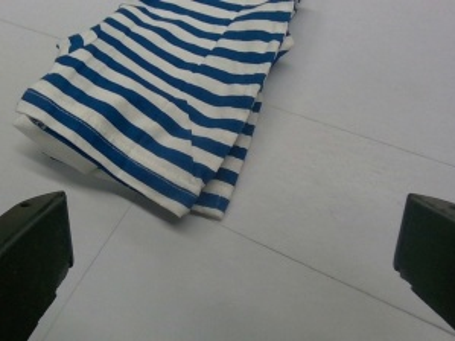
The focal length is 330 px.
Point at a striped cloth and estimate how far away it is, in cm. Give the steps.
Location: (139, 110)
Edge pixels: (65, 40), (257, 116)
Size in the image = √((257 − 65)² + (116 − 40)²) = 206 px
Physical size ≈ 13.9 cm
Distance from the camera = focal length × physical size / size in the image = 330 × 13.9 / 206 = 22.3 cm
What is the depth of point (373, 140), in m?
0.207
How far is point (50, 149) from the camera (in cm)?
21.4
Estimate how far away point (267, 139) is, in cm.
21.7
